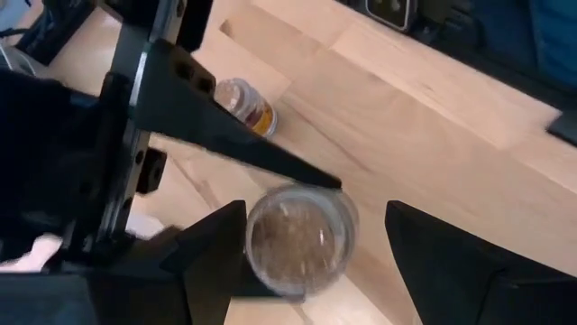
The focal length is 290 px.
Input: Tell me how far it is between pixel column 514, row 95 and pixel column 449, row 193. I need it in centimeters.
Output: 8.7 centimetres
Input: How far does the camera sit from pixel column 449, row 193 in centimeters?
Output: 20.8 centimetres
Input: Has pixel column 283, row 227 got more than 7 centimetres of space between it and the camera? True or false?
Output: true
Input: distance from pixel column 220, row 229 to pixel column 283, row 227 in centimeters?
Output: 2.8 centimetres
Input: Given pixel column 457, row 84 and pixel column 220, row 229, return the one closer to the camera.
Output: pixel column 220, row 229
